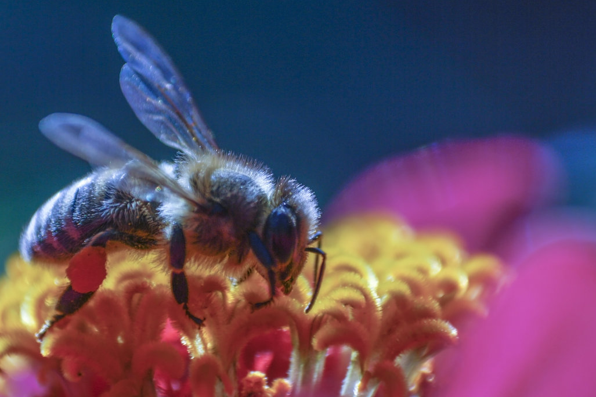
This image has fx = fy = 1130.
| camera range to the honey bee | 4.5 centimetres |
| true distance the red pollen clump near <87, 269> to the honey bee near <172, 191> | 0.5 centimetres |
